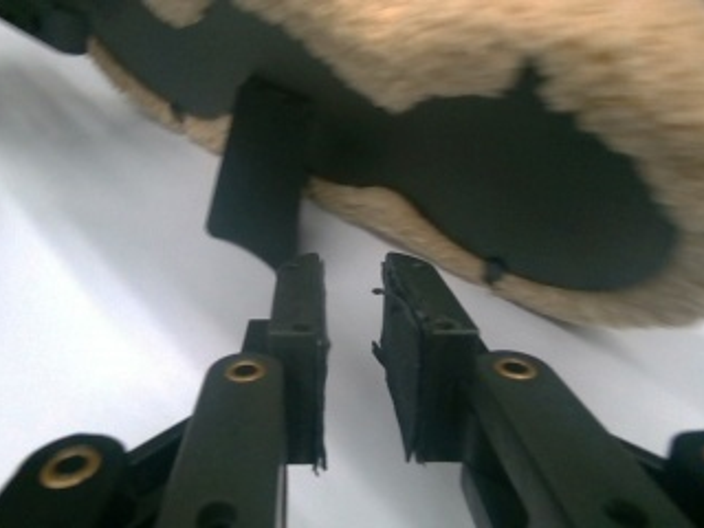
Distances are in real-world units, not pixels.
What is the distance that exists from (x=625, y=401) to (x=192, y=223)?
19.2 cm

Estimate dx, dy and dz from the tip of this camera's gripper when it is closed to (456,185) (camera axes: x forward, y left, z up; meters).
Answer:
(0.056, -0.036, 0.033)

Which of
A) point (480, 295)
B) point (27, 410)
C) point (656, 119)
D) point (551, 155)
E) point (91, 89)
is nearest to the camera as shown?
point (656, 119)

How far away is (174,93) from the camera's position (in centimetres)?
23.0

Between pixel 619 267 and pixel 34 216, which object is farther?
pixel 34 216

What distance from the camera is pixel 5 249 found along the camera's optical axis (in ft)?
0.68

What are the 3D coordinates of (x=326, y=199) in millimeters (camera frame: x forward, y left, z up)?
(221, 12, 30)

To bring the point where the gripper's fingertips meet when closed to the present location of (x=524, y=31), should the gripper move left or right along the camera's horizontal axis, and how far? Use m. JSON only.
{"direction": "right", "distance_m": 0.036}

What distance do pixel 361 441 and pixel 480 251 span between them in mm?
83

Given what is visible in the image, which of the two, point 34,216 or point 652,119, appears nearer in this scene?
point 652,119

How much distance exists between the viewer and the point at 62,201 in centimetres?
22.7

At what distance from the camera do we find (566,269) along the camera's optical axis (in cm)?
16.6

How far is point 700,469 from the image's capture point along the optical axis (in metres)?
0.06

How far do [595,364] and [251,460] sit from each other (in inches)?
6.74

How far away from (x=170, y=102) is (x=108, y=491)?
0.752 ft

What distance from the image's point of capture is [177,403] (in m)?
0.17

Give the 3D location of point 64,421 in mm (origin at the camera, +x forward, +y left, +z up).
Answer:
(161, 102, -56)

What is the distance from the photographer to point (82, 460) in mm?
56

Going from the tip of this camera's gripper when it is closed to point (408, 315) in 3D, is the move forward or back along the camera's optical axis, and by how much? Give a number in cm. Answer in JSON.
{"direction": "back", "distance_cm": 2.6}

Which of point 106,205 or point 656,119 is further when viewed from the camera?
point 106,205

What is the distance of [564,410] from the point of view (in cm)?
6.6

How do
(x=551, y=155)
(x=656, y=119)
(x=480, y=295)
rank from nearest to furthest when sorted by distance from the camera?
(x=656, y=119) < (x=551, y=155) < (x=480, y=295)

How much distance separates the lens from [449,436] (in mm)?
83

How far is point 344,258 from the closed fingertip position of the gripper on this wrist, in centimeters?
10.1

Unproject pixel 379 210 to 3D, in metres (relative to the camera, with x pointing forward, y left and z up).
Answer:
(0.203, -0.011, 0.023)

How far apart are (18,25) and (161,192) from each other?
96mm

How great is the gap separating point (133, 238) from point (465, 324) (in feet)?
0.59
